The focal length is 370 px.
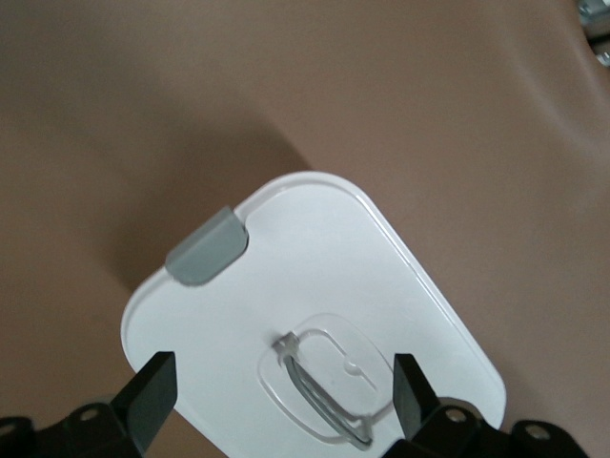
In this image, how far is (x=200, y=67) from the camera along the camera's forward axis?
383 mm

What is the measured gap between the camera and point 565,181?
0.458 metres

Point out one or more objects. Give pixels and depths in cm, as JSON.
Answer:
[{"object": "white lid", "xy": [315, 287], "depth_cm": 29.4}]

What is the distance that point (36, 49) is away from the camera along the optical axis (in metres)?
0.364

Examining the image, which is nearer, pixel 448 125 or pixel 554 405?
pixel 448 125

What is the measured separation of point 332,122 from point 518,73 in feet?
0.725

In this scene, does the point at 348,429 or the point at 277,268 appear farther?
the point at 348,429

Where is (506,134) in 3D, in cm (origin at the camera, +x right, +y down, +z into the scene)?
(23.5, -11.7, 43.5)

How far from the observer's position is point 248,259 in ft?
0.921

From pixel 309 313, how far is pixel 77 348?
32.6cm

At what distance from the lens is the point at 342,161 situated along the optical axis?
0.423 metres

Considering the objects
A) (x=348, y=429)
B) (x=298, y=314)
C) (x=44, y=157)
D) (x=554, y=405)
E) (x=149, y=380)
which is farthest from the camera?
(x=554, y=405)

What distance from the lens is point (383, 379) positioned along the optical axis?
324 millimetres

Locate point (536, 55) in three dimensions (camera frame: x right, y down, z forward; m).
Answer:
(0.258, -0.201, 0.415)

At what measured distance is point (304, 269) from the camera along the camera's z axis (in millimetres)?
288

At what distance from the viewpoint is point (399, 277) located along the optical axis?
0.981 ft

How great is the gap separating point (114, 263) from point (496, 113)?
0.476 meters

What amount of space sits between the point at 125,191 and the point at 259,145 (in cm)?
15.7
